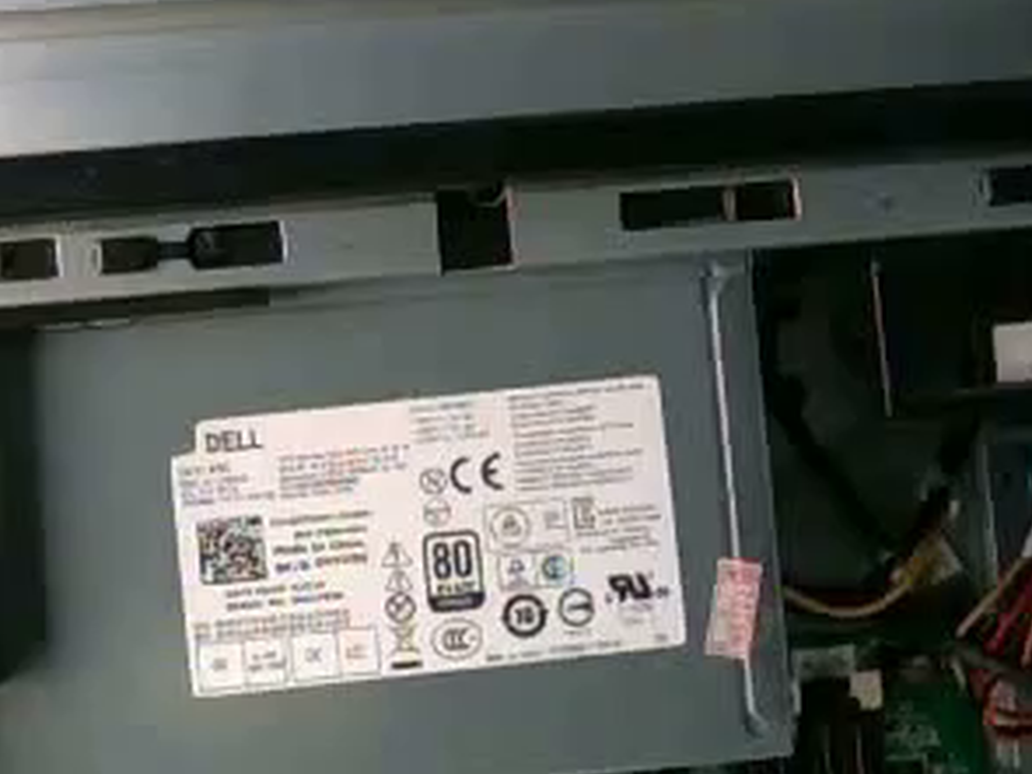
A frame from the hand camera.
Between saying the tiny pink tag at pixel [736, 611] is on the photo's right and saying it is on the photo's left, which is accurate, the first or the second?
the first
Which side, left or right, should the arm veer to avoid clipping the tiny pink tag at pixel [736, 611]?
left
